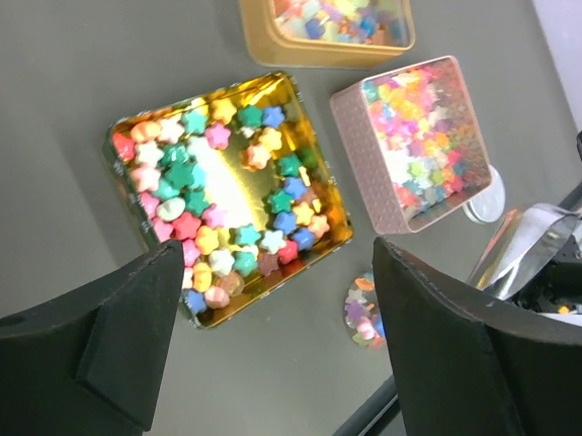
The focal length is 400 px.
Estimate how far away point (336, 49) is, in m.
0.392
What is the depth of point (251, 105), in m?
0.369
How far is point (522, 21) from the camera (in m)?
0.660
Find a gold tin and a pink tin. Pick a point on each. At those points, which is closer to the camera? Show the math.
Gold tin: pixel (241, 189), depth ~ 37.1 cm
Pink tin: pixel (412, 139), depth ~ 48.5 cm
Compare the depths: 37.1 < 48.5
Answer: gold tin
